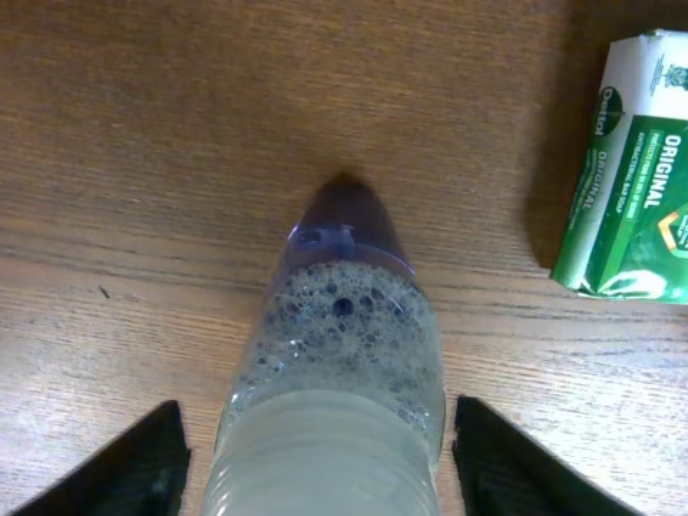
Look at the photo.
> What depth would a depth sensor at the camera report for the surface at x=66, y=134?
The camera is 0.18 meters from the surface at x=66, y=134.
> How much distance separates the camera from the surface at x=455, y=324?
0.20 meters, roughly.
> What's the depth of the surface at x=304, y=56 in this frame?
I'd say 0.17 meters.
